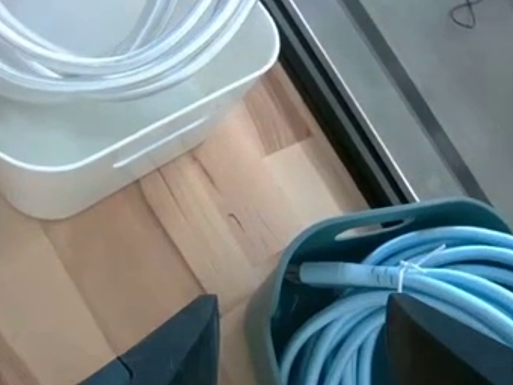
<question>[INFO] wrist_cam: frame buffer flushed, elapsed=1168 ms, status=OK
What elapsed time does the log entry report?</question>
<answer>1168 ms</answer>
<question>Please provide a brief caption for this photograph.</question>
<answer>Coiled tubing in two bins</answer>
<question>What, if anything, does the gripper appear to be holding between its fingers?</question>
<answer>Nothing; its fingers are apart</answer>
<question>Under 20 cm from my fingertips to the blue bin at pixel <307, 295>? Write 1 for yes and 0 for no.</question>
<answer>1</answer>
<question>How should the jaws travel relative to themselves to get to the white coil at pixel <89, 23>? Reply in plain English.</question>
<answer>11 cm to the left, 7 cm up and 21 cm forward to reach the white coil at pixel <89, 23>.</answer>
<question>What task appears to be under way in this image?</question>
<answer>The gripper appears to be picking up or placing coiled hoses in storage containers.</answer>
